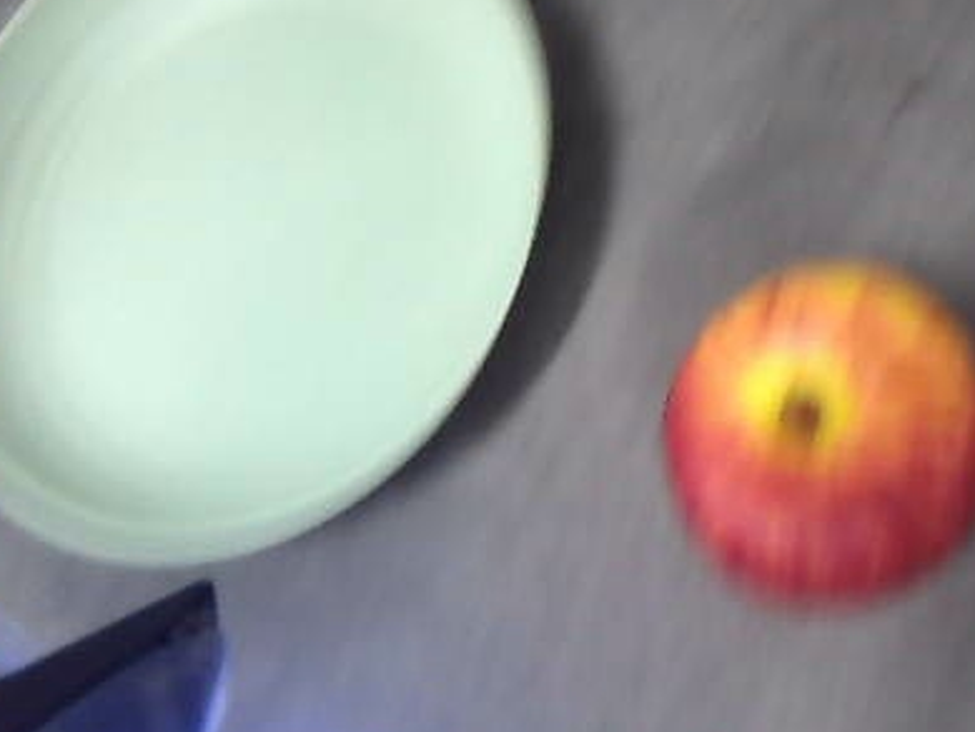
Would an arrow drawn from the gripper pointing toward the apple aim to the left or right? right
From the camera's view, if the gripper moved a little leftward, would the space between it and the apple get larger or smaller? larger
